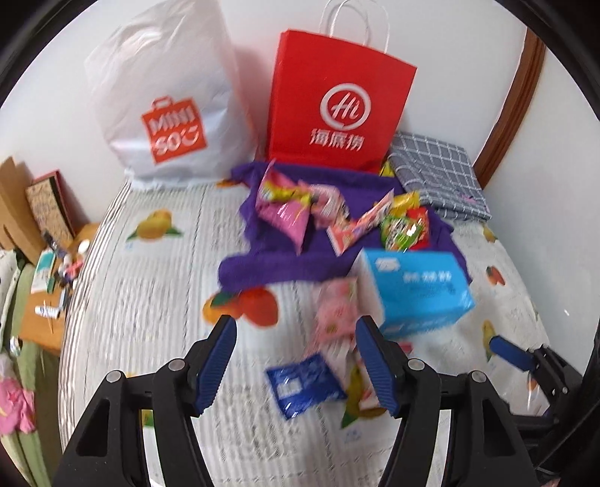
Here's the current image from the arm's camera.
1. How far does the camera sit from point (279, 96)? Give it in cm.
roughly 28.5 cm
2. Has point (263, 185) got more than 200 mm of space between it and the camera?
yes
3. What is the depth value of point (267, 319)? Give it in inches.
roughly 9.4 in
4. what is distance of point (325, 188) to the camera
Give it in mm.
roughly 292 mm
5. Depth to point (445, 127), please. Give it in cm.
roughly 45.6 cm
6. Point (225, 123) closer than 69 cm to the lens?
yes
